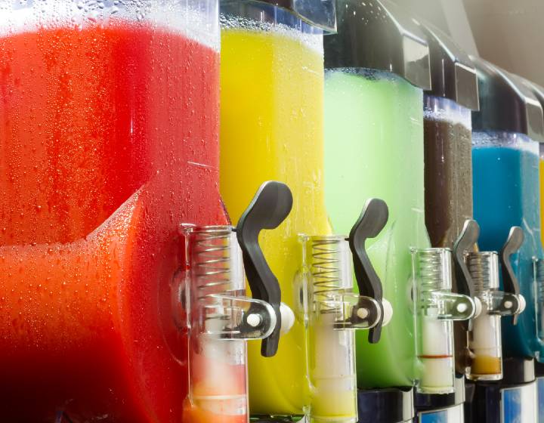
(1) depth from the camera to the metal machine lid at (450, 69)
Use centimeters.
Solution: 144.0 cm
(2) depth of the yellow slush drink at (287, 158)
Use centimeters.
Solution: 111.2 cm
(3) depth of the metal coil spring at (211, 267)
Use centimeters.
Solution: 94.1 cm
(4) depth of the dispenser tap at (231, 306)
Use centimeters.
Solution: 93.5 cm
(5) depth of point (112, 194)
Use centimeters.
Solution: 89.9 cm
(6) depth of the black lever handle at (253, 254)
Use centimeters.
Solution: 95.0 cm
